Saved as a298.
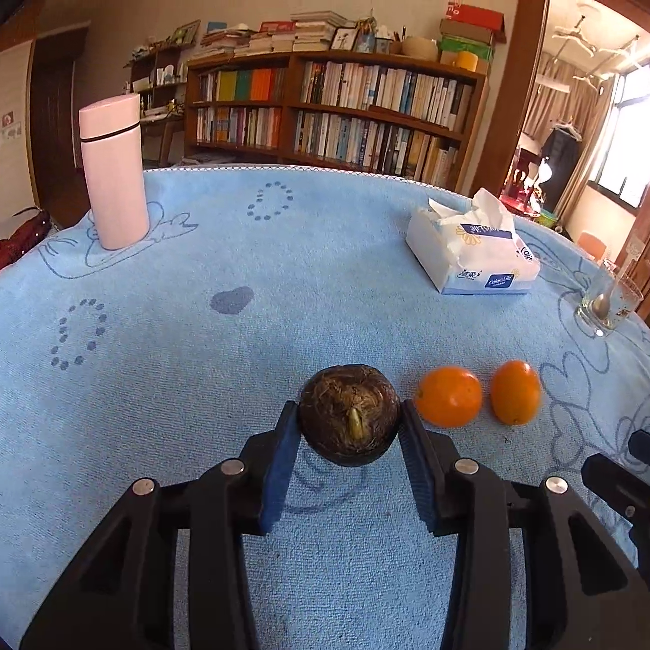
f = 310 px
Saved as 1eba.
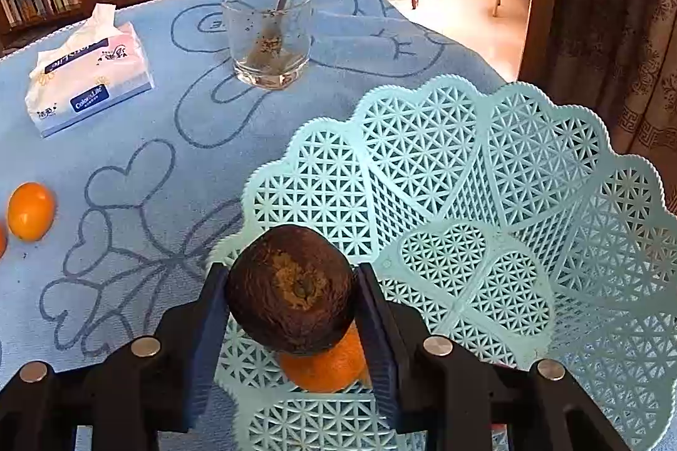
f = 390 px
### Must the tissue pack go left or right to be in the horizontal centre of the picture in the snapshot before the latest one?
left

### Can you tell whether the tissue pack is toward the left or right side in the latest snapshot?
left

